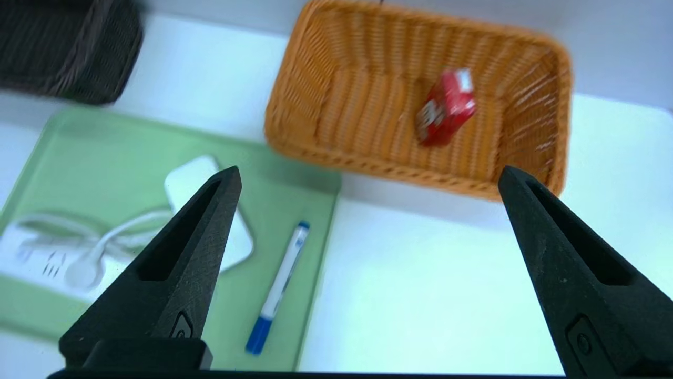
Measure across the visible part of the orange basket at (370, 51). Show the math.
Real span: about 29.2 cm
Edge pixels: (280, 70), (567, 126)
Span in pixels = sqrt((567 - 280)^2 + (126 - 70)^2) = 292 px
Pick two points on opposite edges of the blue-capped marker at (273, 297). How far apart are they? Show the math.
Real span: about 14.6 cm
Edge pixels: (251, 353), (304, 221)
Span in pixels = sqrt((304 - 251)^2 + (353 - 221)^2) = 142 px
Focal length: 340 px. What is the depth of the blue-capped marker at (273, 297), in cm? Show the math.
Depth = focal length * real span / span in pixels = 340 * 14.6 / 142 = 35.0 cm
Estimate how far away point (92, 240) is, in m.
0.36
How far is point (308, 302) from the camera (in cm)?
37.2
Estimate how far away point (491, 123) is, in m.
0.42
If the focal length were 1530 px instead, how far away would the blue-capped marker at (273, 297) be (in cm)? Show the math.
Depth = focal length * real span / span in pixels = 1530 * 14.6 / 142 = 157.3 cm
